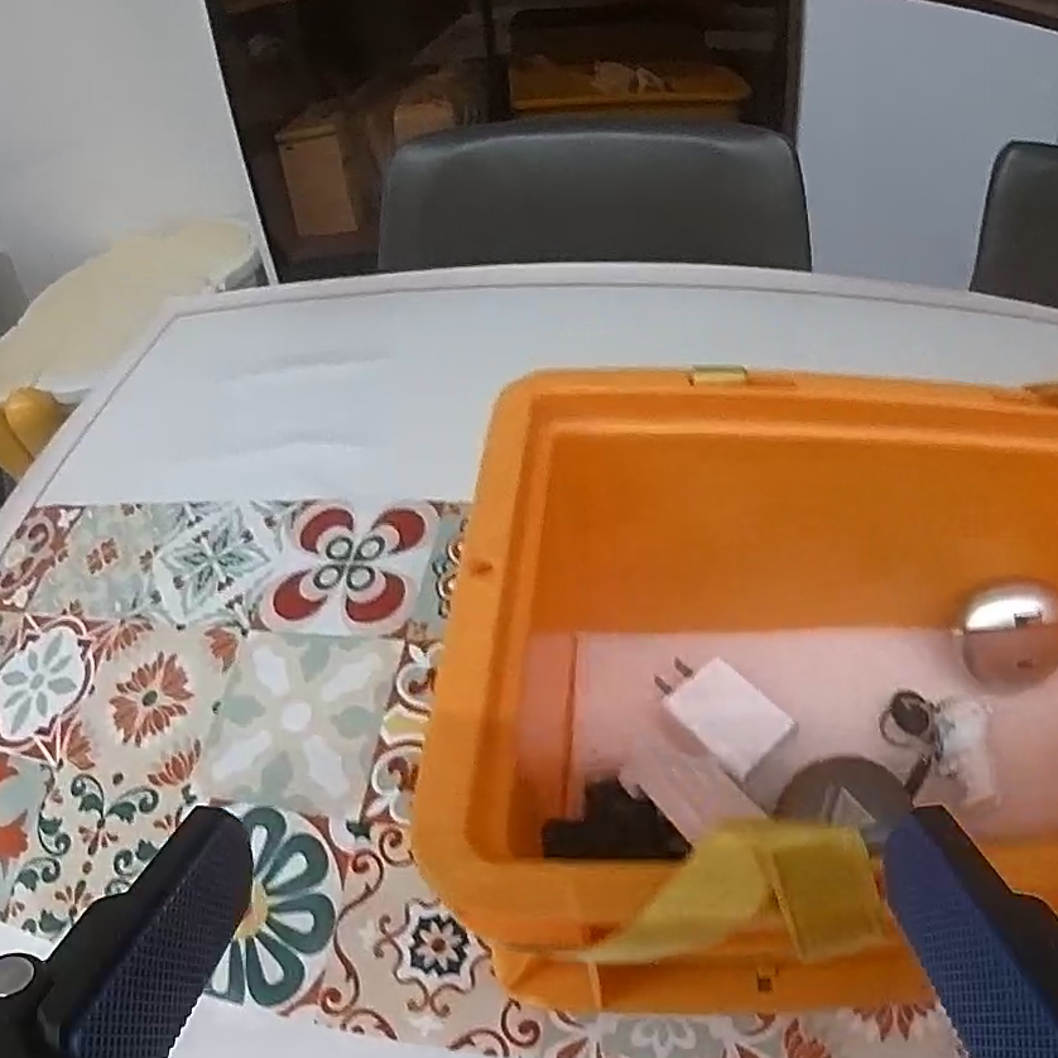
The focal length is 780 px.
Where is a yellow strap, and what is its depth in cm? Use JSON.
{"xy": [755, 893], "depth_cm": 15.0}
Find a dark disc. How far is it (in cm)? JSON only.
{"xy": [844, 798], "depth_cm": 27.2}
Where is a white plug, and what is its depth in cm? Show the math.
Position in the image: (730, 722)
Edge pixels: (687, 678), (769, 755)
Size in pixels = sqrt((769 - 687)^2 + (755 - 678)^2) = 112 px
Physical size: about 4.6 cm
Depth = focal length * physical size / size in pixels = 780 * 4.6 / 112 = 32.0 cm
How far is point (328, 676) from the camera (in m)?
0.374
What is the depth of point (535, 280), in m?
0.613
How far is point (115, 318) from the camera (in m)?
1.201
